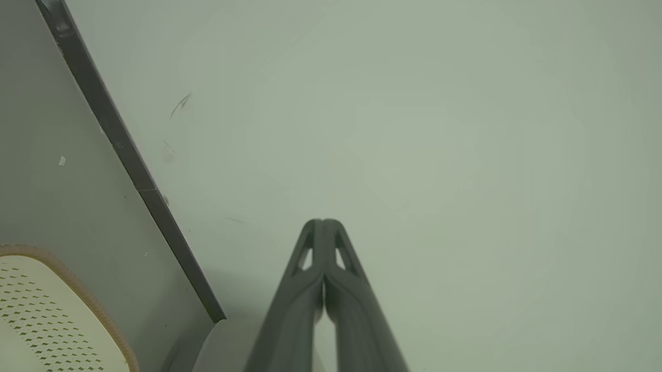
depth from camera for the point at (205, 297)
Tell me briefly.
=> The point at (205, 297) sits about 82.1cm away.
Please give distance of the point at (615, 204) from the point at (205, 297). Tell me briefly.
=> About 92.0cm.
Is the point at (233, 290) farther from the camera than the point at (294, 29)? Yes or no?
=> yes
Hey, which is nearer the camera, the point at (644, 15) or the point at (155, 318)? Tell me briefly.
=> Closer: the point at (644, 15)
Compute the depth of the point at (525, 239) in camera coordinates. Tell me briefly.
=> It's about 62.4cm away.
